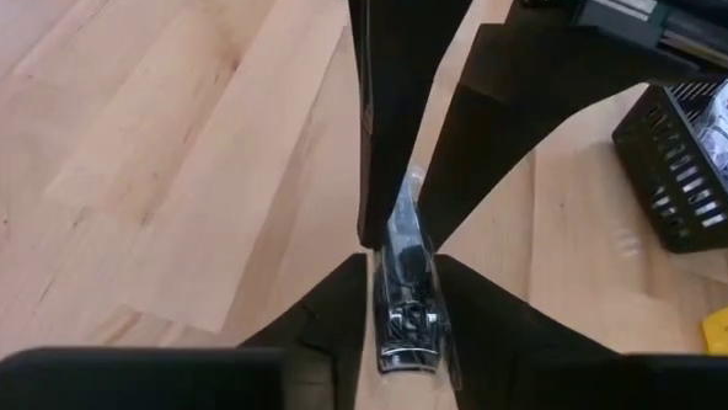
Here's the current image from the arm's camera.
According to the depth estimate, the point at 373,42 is 84 millimetres from the camera.
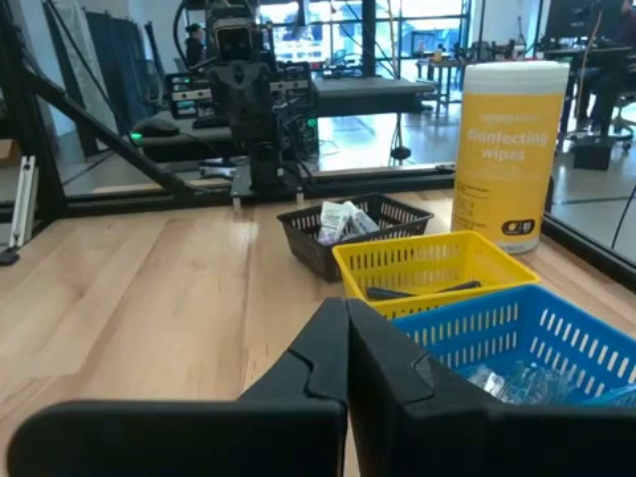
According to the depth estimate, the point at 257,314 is 424 millimetres from the camera.
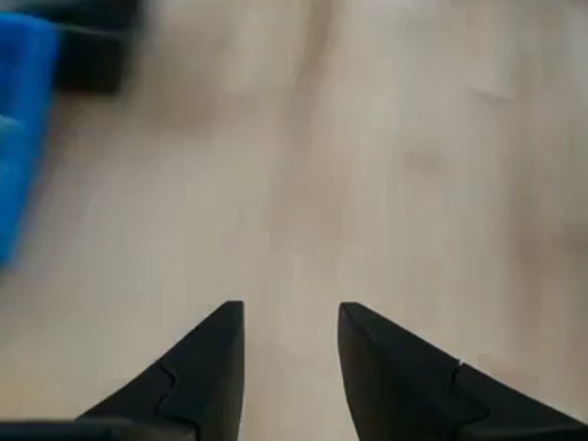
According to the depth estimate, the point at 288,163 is 281 millimetres from the camera.
